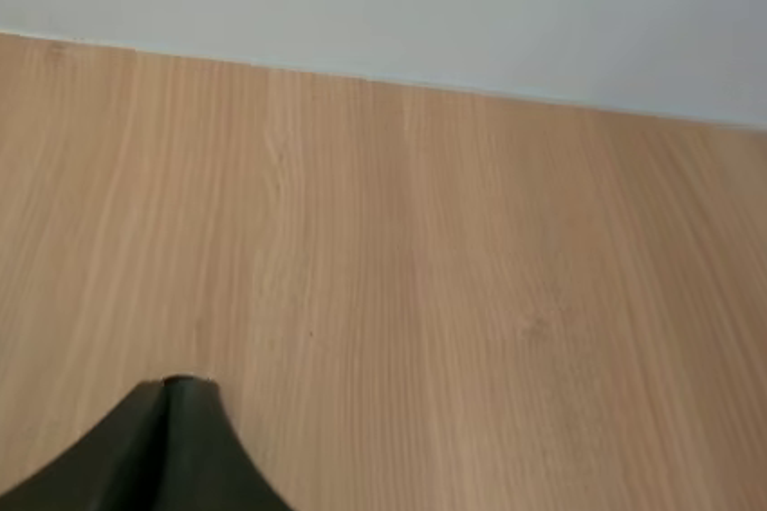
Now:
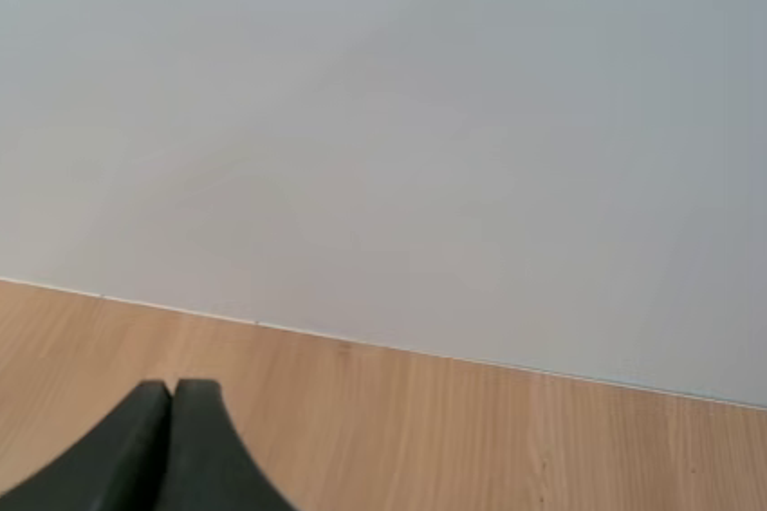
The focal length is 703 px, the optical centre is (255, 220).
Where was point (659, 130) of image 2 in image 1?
out of view
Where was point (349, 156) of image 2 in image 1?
out of view
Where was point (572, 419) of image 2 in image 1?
[311, 110]
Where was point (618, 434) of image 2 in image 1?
[355, 122]
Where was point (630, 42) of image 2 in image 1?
out of view
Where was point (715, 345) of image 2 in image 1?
[452, 21]
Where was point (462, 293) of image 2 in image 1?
out of view
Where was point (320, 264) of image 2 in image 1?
out of view
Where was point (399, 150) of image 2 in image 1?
out of view
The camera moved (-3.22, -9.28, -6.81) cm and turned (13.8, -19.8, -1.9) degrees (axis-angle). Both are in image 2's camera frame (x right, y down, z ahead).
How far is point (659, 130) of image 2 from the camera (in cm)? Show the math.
In image 1: out of view, so can't triangulate
Depth by eye ~ 34.5 cm
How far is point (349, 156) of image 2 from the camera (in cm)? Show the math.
In image 1: out of view, so can't triangulate
Depth by eye ~ 41.6 cm
